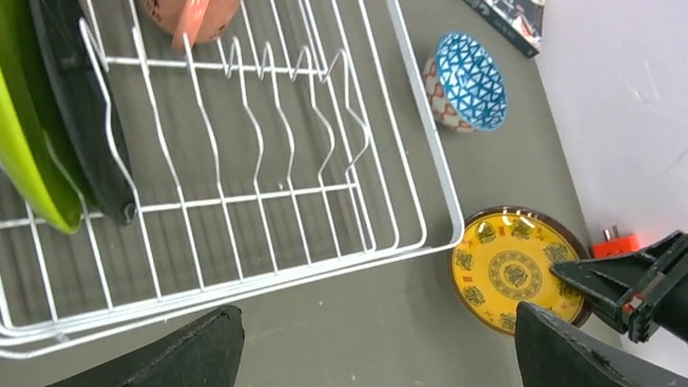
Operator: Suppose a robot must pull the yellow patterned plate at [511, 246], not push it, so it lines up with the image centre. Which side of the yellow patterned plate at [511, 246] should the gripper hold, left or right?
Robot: Left
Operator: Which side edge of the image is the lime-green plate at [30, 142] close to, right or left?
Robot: Left
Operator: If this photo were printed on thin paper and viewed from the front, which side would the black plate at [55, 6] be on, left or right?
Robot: Left
